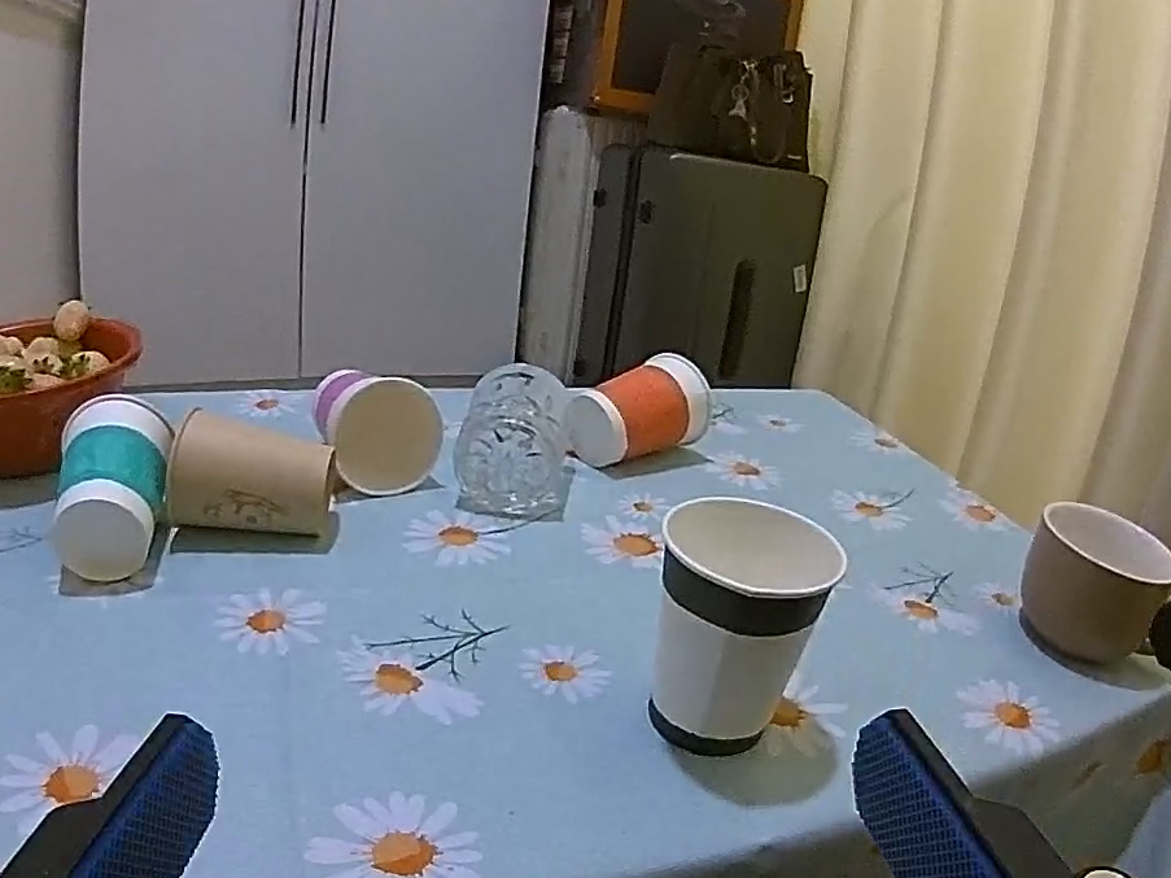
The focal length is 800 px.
Suppose a robot labels objects in order along a horizontal pass, and the brown paper cup @ (252, 477) gets an earlier label than the tan mug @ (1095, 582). Did it start at the left or right? -> left
If the photo were rotated 180 degrees, which side of the tan mug would the teal-banded cup @ (116, 442) be on, left or right? -> right
To crop the teal-banded cup @ (116, 442) out of the photo while keeping the tan mug, which edge should you trim from: top or bottom? -> top
